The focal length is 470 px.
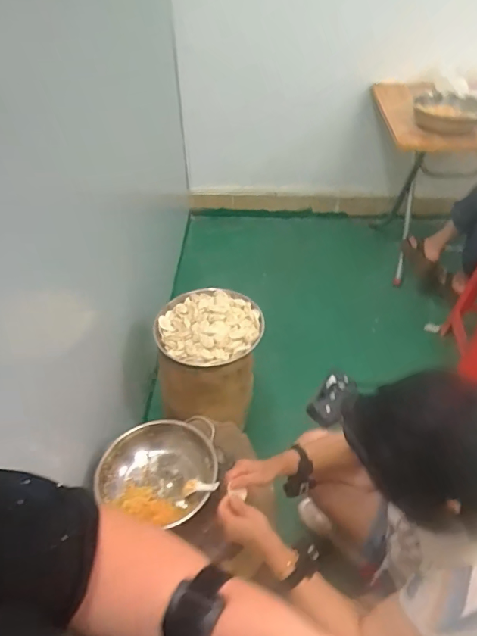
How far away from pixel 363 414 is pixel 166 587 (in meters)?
0.42

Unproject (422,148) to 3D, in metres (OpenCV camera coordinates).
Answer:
(0.734, -0.673, 1.860)

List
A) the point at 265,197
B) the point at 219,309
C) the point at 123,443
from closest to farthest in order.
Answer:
the point at 123,443
the point at 219,309
the point at 265,197

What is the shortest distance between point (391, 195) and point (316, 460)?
5.706 ft

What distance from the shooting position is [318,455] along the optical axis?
1.00m

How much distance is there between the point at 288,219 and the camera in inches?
94.32

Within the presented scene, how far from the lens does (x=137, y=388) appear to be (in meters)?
1.41

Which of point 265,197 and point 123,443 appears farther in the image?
point 265,197

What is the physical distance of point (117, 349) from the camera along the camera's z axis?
1.36m

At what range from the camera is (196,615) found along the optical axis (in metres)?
0.30

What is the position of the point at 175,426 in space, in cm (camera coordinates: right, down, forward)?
(-15.0, 25.7, 110.7)

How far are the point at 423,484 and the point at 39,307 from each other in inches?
42.72

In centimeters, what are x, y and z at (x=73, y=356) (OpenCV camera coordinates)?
(-48.3, 11.4, 137.1)

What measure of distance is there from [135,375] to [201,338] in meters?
0.27

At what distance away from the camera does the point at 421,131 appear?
5.933 feet

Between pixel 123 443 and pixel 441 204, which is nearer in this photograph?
pixel 123 443

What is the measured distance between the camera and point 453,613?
650 millimetres

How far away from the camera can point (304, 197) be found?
99.09 inches

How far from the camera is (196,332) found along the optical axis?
1.29m

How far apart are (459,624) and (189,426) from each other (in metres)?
0.64

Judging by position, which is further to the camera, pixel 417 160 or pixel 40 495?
pixel 417 160

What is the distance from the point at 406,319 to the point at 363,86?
47.77 inches

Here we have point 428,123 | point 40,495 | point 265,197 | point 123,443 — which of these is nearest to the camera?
point 40,495
